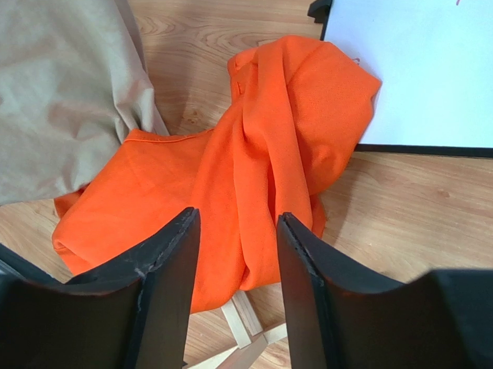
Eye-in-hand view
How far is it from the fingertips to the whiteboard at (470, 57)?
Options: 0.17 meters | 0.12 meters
0.17 meters
